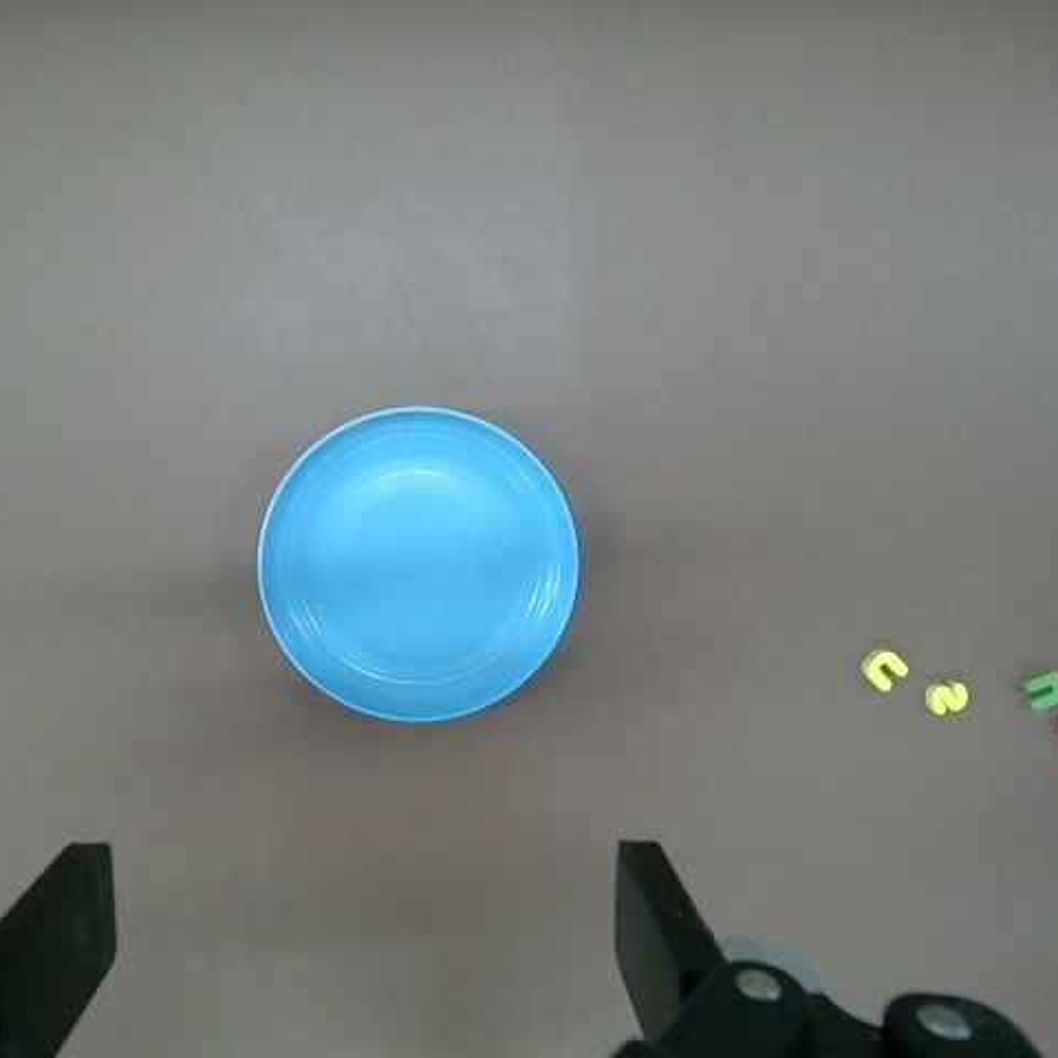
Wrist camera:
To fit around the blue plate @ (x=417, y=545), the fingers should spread 19.7 cm.
